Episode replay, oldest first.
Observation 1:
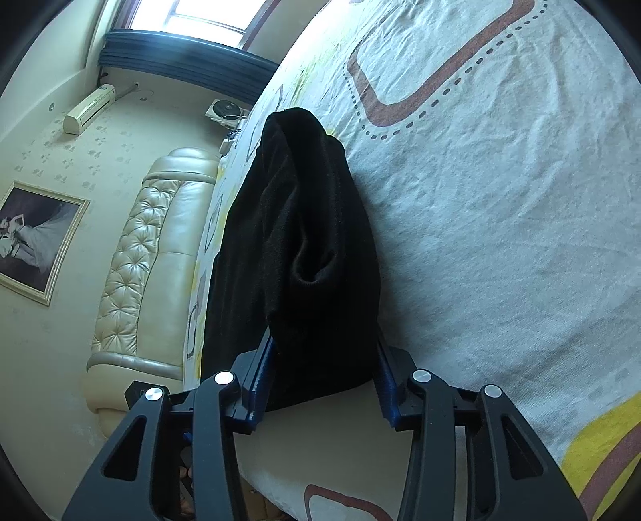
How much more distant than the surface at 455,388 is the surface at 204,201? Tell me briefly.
Around 123 cm deeper.

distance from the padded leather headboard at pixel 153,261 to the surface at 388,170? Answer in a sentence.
I get 129 cm.

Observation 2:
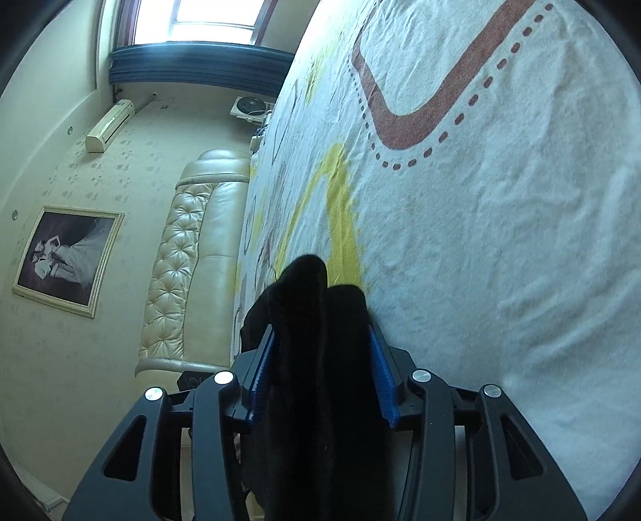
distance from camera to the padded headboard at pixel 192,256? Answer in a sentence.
The padded headboard at pixel 192,256 sits about 120 cm away.

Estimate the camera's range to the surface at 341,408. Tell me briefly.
9 cm.

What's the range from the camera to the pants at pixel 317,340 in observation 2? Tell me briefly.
Depth: 10 cm.

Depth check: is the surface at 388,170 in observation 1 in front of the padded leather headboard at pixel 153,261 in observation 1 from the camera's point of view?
yes

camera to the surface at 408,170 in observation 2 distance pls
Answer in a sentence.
I'd estimate 11 cm.

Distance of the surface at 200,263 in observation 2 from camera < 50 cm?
no

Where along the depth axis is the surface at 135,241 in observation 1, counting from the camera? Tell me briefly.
106 cm from the camera.

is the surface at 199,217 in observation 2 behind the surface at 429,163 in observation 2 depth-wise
yes

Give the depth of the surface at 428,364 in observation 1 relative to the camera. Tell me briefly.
9 cm or so.

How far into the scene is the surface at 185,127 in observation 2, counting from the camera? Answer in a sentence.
It's about 188 cm away.

